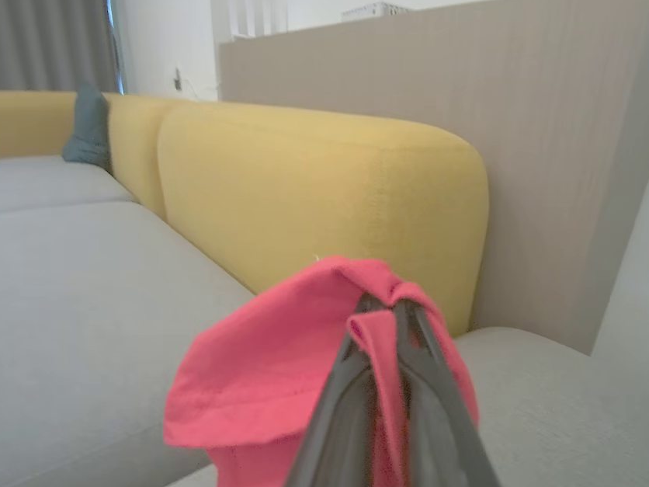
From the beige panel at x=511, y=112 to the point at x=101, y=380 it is 74 cm.
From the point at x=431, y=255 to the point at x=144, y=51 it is 250 cm.
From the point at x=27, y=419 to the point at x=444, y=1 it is 118 cm.
